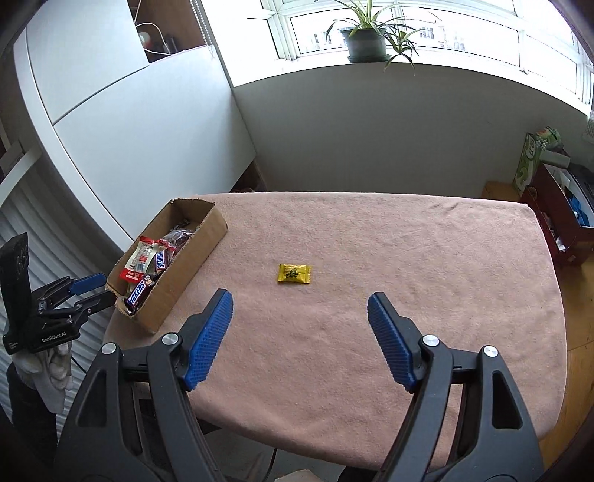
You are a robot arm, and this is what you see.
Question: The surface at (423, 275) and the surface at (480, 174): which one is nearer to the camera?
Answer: surface at (423, 275)

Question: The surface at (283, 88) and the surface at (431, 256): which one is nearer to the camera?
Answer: surface at (431, 256)

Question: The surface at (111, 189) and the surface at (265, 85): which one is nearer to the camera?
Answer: surface at (111, 189)

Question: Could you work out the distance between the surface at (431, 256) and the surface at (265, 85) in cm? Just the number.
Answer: 74.4

